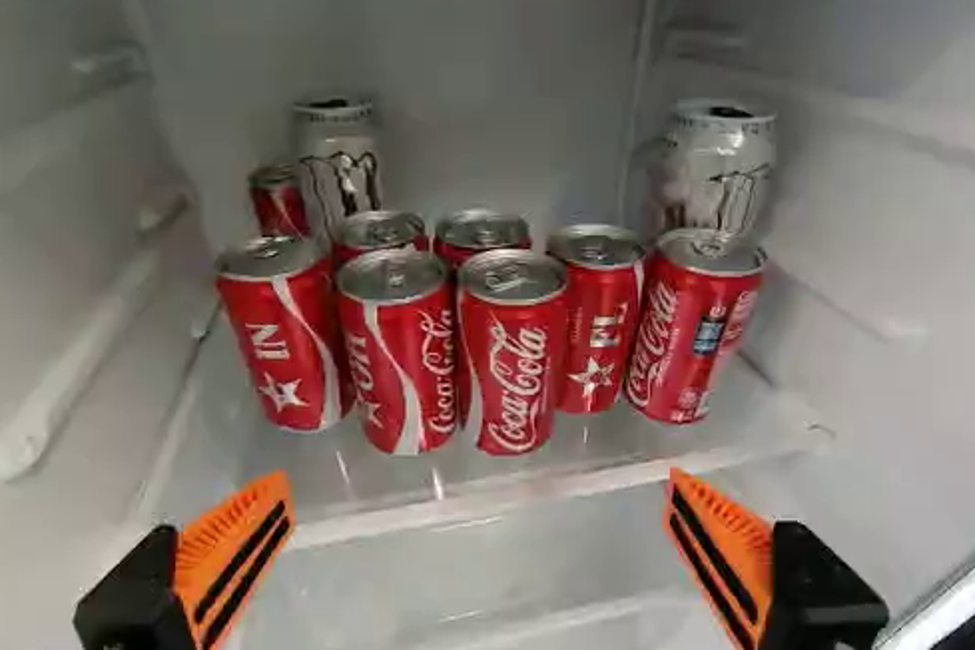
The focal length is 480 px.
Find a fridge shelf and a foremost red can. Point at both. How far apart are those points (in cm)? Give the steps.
Fridge shelf: pixel (477, 499), depth: about 25.3 cm
Foremost red can: pixel (513, 357), depth: about 22.5 cm
Difference in the image plane: about 7.6 cm
Depth difference = 25.3 - 22.5 = 2.8 cm
Distance = sqrt(difference in the image plane^2 + depth difference^2) = sqrt(7.6^2 + 2.8^2) = 8.1 cm
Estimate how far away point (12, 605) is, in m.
0.16
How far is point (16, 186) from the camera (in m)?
0.19
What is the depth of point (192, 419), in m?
0.31
